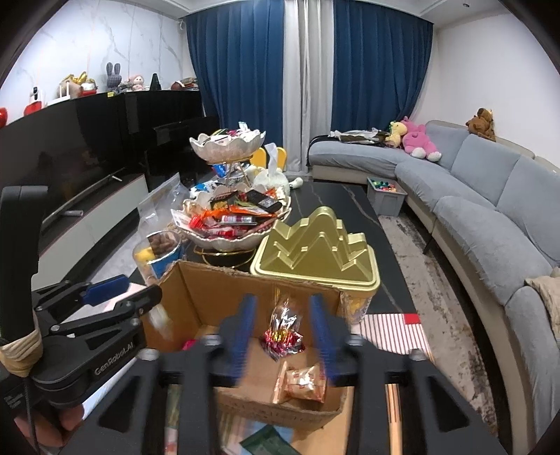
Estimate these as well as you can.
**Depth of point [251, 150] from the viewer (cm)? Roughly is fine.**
48 centimetres

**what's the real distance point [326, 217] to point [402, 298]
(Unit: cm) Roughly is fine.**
27 centimetres

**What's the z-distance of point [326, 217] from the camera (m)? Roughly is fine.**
0.30 metres

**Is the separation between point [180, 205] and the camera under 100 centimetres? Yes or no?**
yes

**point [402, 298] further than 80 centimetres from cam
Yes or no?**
no

